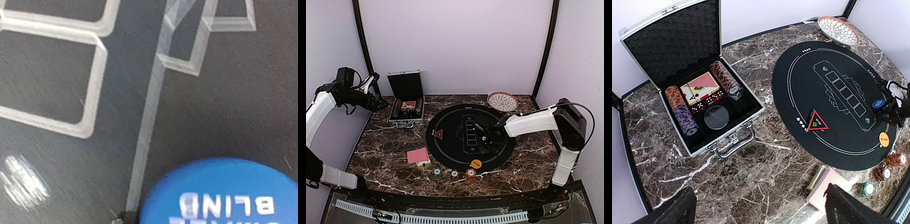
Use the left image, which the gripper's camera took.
pixel (289, 167) distance from viewpoint ... 3.7 inches
camera-to-pixel (213, 38) distance ... 3.5 inches
dist pixel (156, 187) to pixel (31, 70) ... 2.3 inches
